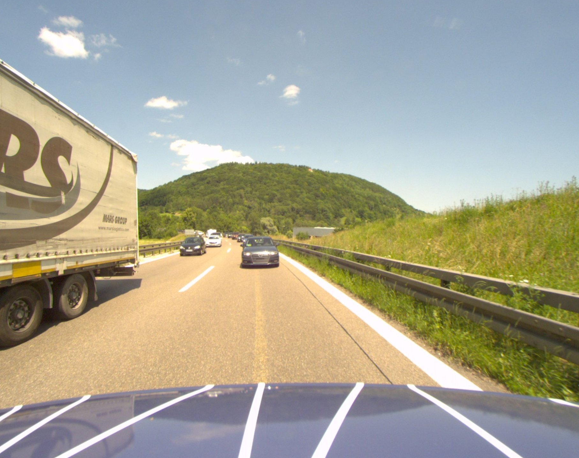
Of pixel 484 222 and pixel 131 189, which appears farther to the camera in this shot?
pixel 484 222

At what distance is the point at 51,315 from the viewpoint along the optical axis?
4.63 meters

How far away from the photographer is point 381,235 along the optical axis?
794 inches

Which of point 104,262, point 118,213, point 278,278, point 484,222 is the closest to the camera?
point 104,262

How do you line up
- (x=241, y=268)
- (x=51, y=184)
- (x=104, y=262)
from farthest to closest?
(x=241, y=268)
(x=104, y=262)
(x=51, y=184)

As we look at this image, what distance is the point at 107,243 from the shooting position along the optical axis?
6.35 m

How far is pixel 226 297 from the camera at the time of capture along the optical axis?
7495 millimetres

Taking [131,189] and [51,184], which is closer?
[51,184]

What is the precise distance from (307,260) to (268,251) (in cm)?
279

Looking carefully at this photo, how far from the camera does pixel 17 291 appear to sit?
3801 millimetres

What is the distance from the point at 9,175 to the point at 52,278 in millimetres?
1803

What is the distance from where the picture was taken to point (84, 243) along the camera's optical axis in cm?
550

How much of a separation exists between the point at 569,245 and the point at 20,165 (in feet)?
34.6

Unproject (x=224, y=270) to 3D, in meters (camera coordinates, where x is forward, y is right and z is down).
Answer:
(13.20, -3.07, 1.91)

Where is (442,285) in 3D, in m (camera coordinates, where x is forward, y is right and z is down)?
(4.77, 2.35, 0.89)

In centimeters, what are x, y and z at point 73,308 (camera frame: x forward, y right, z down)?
(527, -426, 157)

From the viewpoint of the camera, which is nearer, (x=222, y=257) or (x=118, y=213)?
(x=118, y=213)

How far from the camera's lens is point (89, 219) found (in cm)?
568

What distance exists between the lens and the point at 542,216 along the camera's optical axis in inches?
378

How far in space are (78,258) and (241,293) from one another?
4.02 meters

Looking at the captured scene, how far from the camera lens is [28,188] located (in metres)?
4.11

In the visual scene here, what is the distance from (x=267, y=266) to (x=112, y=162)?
730 cm

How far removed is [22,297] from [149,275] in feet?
26.7
